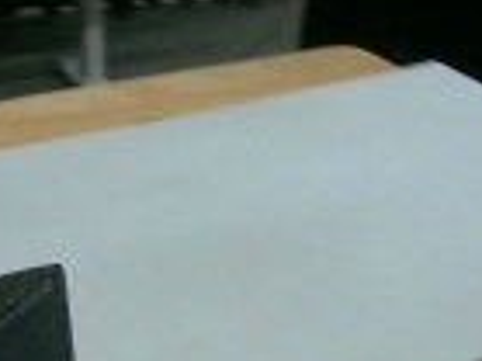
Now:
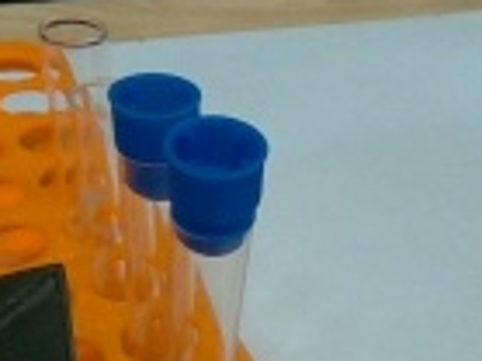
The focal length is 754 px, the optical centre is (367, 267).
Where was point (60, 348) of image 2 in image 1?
on the gripper
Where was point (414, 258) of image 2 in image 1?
out of view
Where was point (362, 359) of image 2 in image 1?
out of view
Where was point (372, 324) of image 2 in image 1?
out of view
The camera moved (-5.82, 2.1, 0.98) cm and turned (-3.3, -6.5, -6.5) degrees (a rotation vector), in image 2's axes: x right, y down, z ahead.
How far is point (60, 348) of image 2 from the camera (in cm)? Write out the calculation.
In image 1: it moves with the camera, so can't triangulate
Estimated depth ≈ 7.9 cm
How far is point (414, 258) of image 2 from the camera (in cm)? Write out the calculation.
In image 1: out of view, so can't triangulate
Estimated depth ≈ 29.8 cm
